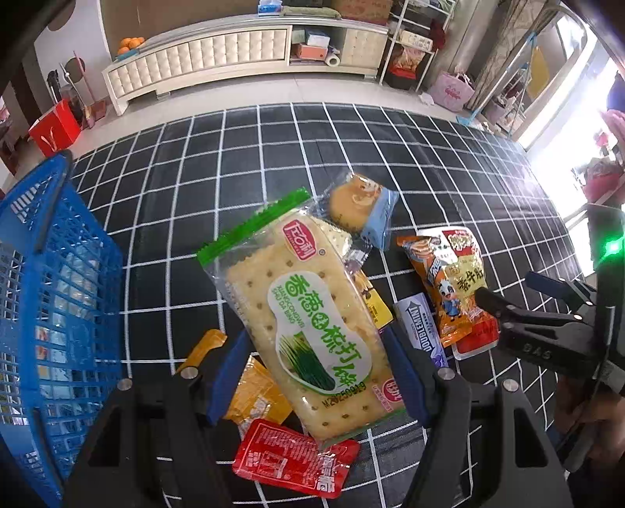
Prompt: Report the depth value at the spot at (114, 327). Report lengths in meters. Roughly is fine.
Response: Depth: 0.16 m.

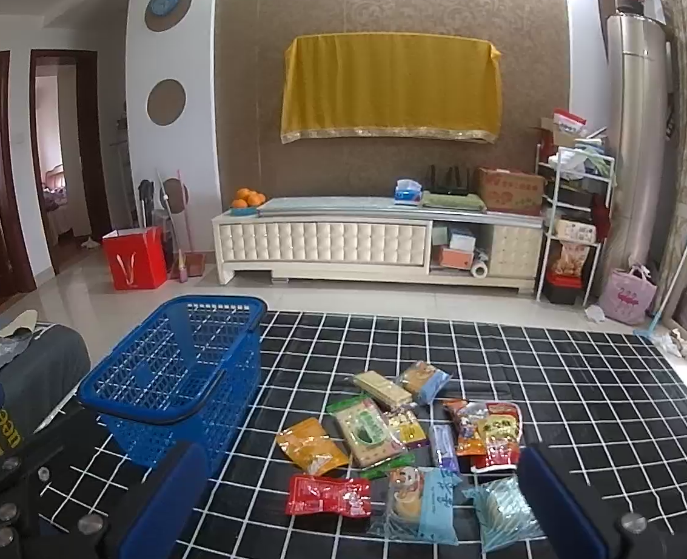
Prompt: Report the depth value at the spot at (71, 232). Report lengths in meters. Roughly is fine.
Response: Depth: 3.58 m.

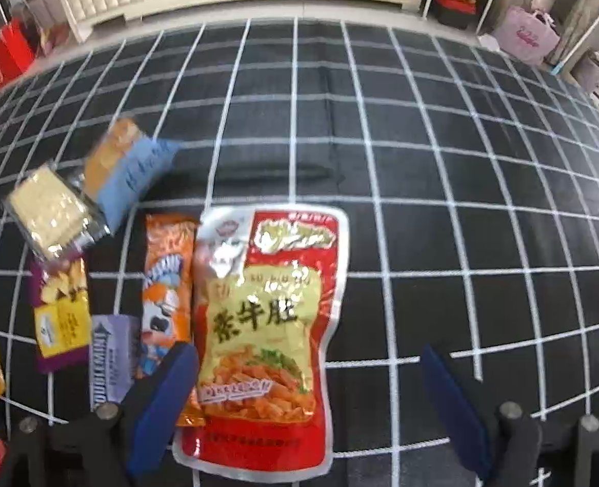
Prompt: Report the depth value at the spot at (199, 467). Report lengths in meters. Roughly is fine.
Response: Depth: 0.11 m.

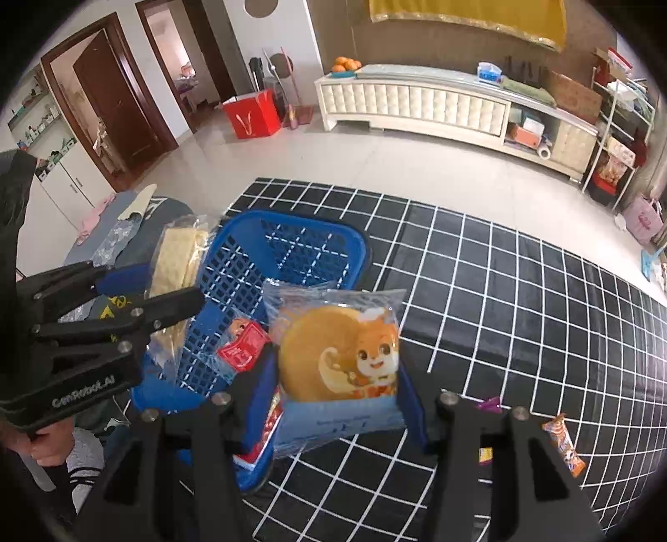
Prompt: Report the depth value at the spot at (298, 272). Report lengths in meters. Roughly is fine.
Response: Depth: 0.37 m.

